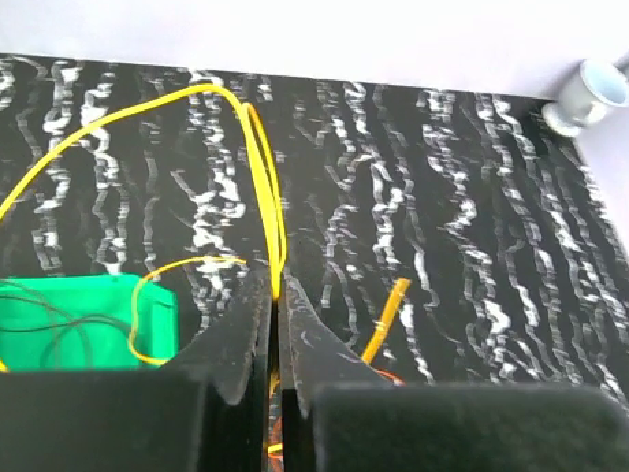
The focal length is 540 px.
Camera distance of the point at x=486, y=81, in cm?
82.3 cm
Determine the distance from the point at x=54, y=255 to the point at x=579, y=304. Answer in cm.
64.6 cm
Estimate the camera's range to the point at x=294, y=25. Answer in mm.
642 mm
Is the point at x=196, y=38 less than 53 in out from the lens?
yes
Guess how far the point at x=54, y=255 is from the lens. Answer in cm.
51.7 cm
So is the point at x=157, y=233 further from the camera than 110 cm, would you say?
no
